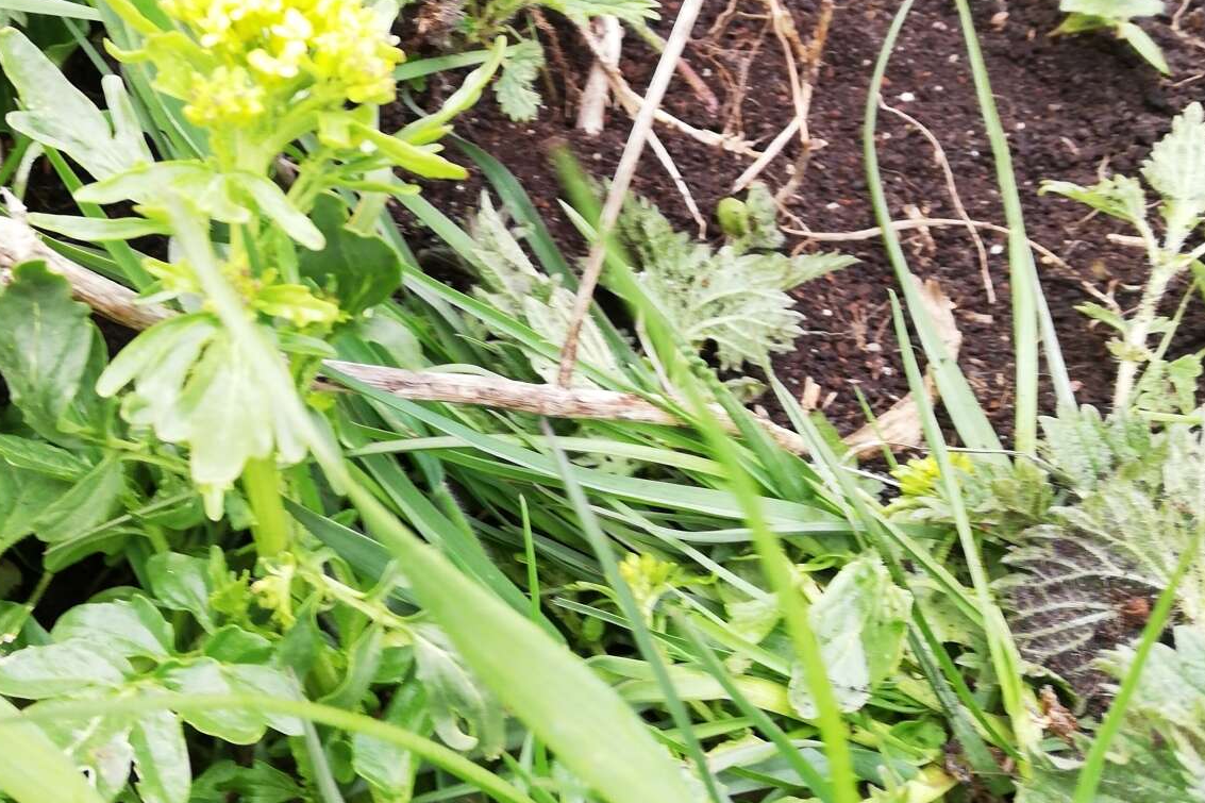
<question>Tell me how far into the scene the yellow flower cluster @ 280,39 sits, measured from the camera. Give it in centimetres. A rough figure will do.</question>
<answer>26 cm</answer>
